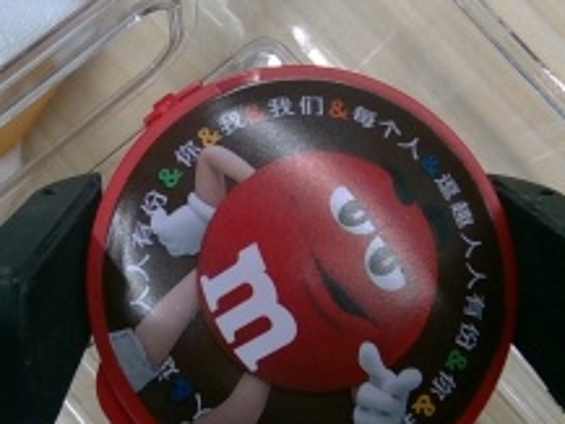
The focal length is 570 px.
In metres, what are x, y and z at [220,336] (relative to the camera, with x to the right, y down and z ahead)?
(-0.008, 0.017, 0.077)

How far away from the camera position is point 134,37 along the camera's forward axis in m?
0.166

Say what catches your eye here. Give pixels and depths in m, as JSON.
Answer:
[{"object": "round red candy tin", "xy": [303, 277], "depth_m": 0.077}]

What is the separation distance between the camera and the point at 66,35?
8.7 cm

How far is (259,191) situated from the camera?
0.077 metres

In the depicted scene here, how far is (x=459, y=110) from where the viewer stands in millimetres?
179

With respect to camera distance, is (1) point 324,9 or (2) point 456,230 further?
(1) point 324,9

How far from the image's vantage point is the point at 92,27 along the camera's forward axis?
0.090 metres

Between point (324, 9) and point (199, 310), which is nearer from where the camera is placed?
point (199, 310)

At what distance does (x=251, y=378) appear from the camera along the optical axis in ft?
0.252

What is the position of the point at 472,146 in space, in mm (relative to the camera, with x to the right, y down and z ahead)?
(58, -20, 178)

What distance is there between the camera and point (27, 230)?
0.240ft

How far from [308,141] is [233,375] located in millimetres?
33

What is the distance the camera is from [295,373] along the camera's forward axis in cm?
7.7

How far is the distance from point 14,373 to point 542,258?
7.0 centimetres

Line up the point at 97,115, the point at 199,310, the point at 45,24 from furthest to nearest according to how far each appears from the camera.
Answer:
the point at 97,115
the point at 45,24
the point at 199,310

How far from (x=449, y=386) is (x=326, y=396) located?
17 mm

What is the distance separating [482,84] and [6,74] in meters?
0.145
